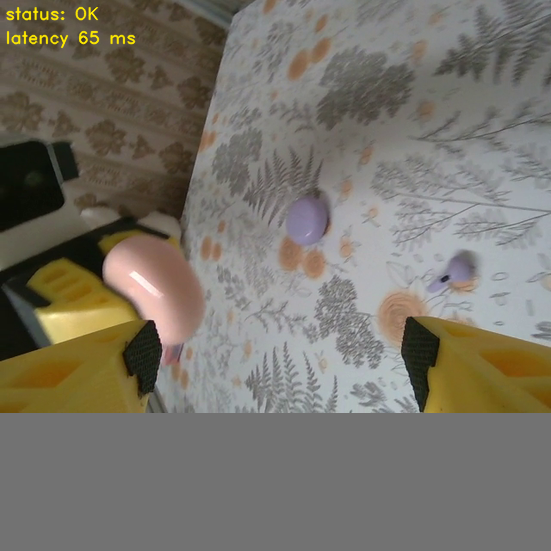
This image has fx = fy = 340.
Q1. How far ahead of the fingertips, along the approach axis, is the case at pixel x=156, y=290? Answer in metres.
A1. 0.032m

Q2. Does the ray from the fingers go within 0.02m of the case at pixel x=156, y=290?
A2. No

